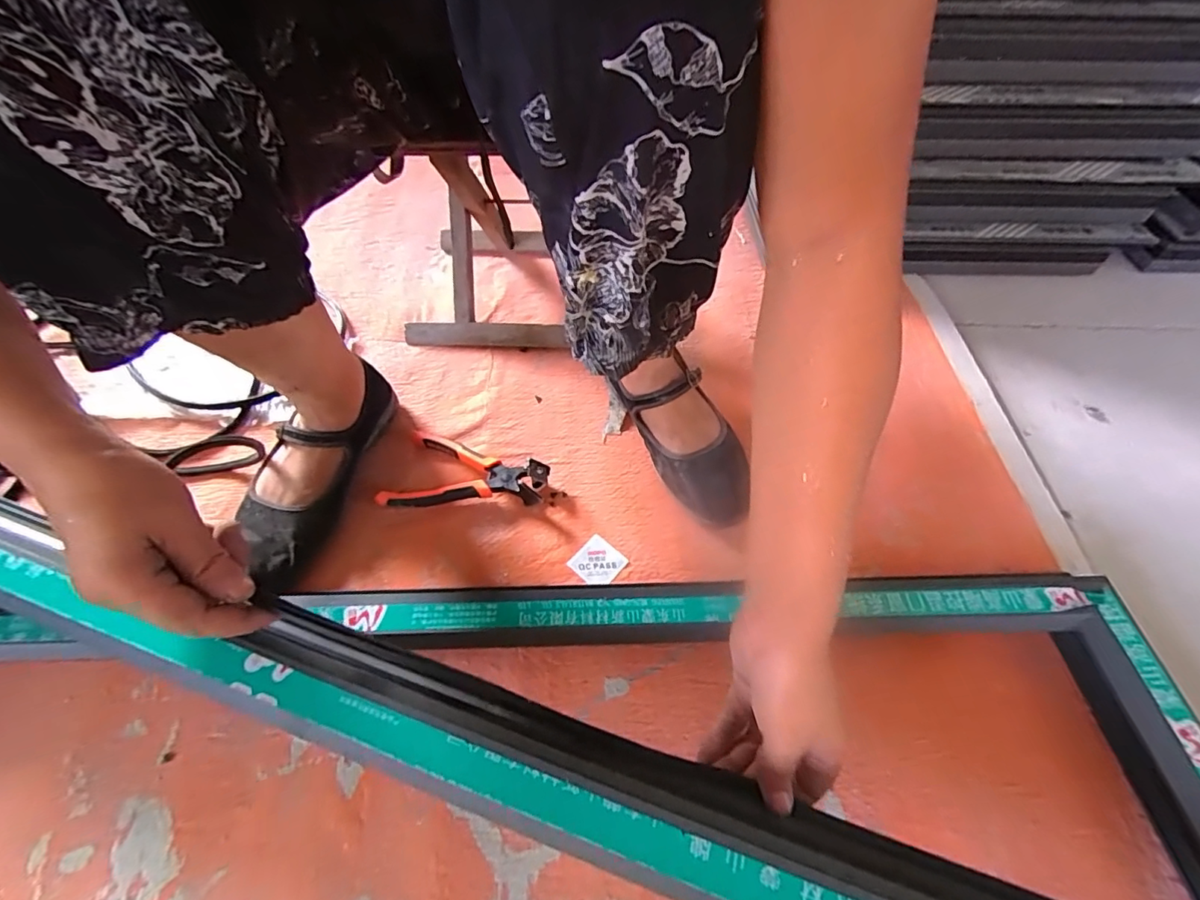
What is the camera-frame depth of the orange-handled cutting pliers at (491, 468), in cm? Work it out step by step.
Edges: (375, 495), (542, 495)
Physical size across the line of sight: about 17.2 cm
Size in the image = 542 - 375 = 167 px
Focal length: about 510 px
Depth = focal length * physical size / size in the image = 510 * 17.2 / 167 = 52.5 cm
